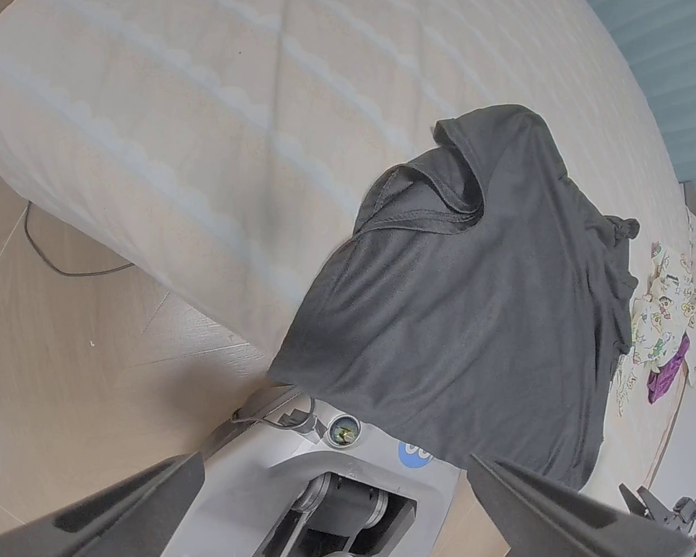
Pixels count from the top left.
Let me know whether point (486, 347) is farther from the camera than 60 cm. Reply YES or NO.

NO

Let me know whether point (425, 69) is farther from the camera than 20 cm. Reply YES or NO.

YES

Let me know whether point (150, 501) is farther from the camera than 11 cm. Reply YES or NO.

NO

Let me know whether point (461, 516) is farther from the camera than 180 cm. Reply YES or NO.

NO

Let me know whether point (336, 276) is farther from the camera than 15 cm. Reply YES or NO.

YES

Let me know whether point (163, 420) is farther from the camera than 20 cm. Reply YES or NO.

YES

